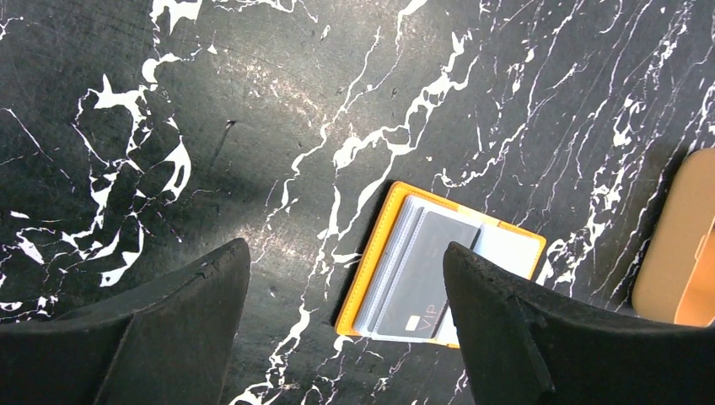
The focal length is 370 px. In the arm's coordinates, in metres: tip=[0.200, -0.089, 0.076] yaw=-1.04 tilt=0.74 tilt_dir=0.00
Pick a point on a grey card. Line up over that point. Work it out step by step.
Grey card: at (416, 303)
Spot straight below the gripper: (298, 211)
Offset right in the image: about 0.075 m
Offset up in the image: about -0.068 m
Image right, in the arm's axes = (cos(yaw), sin(yaw)) = (cos(-1.04), sin(-1.04)) = (0.506, -0.862)
Image up, in the arm's axes = (-sin(yaw), cos(yaw)) = (0.862, 0.506)
Move = offset right * image right + offset up * image up = 0.075 * (0.506, -0.862) + (-0.068) * (0.862, 0.506) = (-0.021, -0.099) m
New position = tip + move = (0.200, -0.089) + (-0.021, -0.099) = (0.179, -0.188) m
Distance to move = sqrt((-0.021)^2 + (-0.099)^2) = 0.101 m
Already lined up (within 0.02 m)? 0.101 >= 0.02, so no
